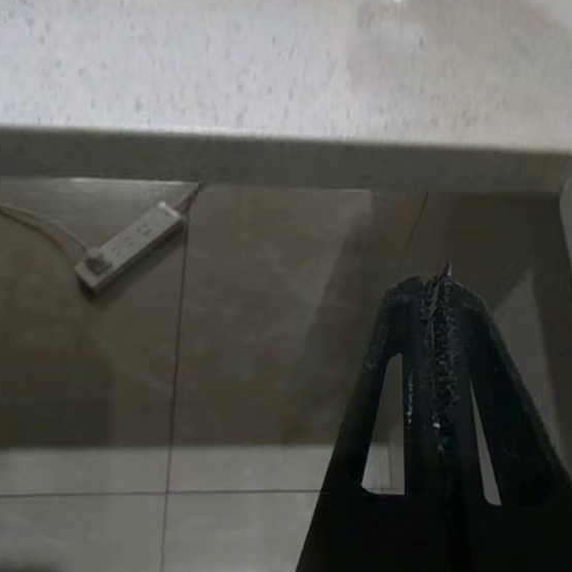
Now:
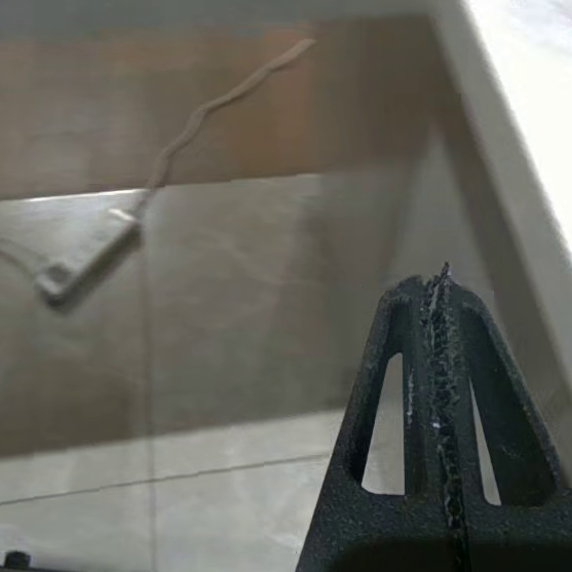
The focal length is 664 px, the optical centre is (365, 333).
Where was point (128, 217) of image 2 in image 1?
[175, 212]
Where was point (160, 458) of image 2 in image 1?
[179, 470]
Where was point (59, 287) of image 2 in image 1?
[96, 278]
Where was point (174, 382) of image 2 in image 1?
[200, 393]
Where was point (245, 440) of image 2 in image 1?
[265, 463]
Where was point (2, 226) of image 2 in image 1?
[48, 205]
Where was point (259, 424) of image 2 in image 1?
[280, 449]
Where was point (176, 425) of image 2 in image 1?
[197, 439]
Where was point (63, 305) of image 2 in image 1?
[98, 298]
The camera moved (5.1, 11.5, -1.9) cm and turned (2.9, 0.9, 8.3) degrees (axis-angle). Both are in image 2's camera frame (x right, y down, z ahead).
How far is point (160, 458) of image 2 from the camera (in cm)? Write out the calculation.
Same point in image 1: (179, 470)
Lens distortion: small
With the camera's turn undone = (179, 470) rotated by (-2.9, -0.9, -8.3) degrees = (190, 533)
Disparity in y = 533 - 458 = 75 px
Pixels from centre = 533 - 333 = 200 px
Depth = (focal length · move down - pixels from centre · move ahead) / disparity = (664 · 11.5 - 200 · (-1.9)) / 75 = (7636 - (-380)) / 75 = 8016 / 75 = 106.9 cm
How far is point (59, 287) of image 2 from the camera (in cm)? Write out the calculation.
Same point in image 1: (96, 278)
Lens distortion: small
With the camera's turn undone = (96, 278) rotated by (-2.9, -0.9, -8.3) degrees = (81, 352)
Disparity in y = 352 - 287 = 65 px
Pixels from centre = 352 - 333 = 19 px
Depth = (focal length · move down - pixels from centre · move ahead) / disparity = (664 · 11.5 - 19 · (-1.9)) / 65 = (7636 - (-36.1)) / 65 = 7672.1 / 65 = 118.0 cm
